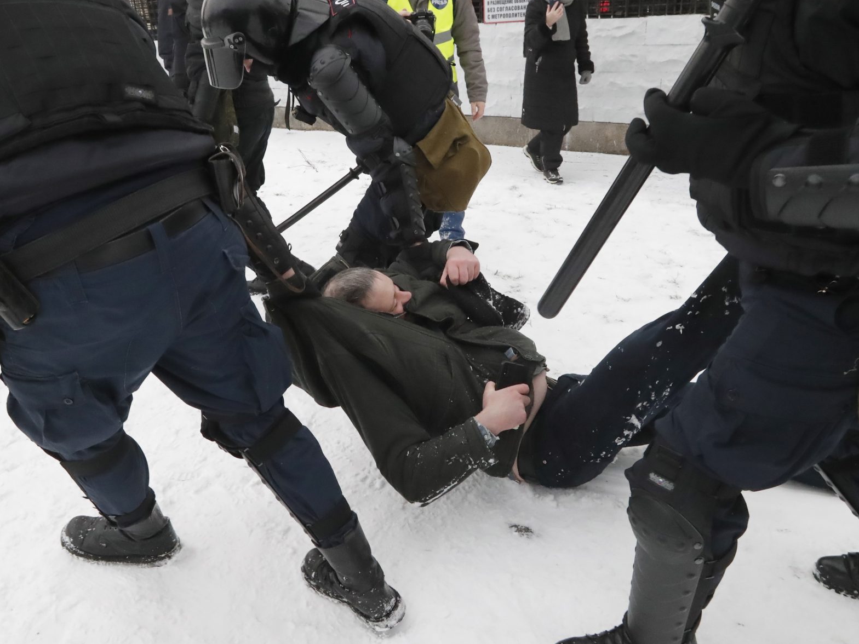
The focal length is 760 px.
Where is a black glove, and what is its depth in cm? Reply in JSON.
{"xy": [705, 136], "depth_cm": 111.5}
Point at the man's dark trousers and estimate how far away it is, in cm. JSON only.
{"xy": [161, 340], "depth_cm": 140.0}
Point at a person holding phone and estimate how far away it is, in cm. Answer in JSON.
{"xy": [553, 63], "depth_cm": 483.7}
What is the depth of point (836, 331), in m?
1.217
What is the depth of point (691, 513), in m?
1.337
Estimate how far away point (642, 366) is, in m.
1.759
